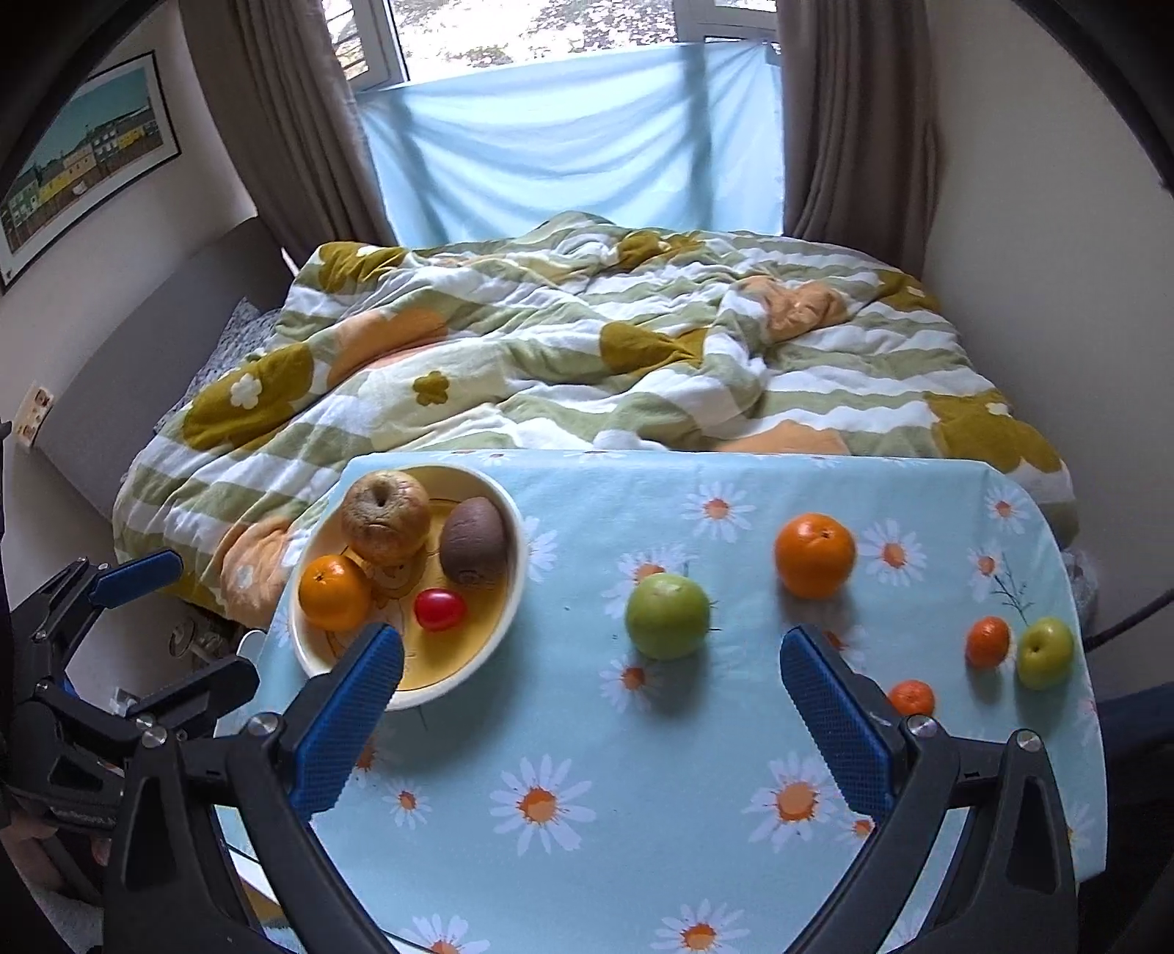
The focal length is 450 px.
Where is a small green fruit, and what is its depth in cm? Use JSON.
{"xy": [666, 617], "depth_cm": 24.5}
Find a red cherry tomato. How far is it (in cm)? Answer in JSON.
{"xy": [438, 607], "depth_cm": 28.1}
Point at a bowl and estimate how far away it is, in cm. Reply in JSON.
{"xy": [438, 660], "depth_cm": 28.0}
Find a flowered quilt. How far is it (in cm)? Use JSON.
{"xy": [585, 332], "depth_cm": 72.1}
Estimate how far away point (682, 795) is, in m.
0.218
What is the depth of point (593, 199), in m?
1.203
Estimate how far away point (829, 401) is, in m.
0.621
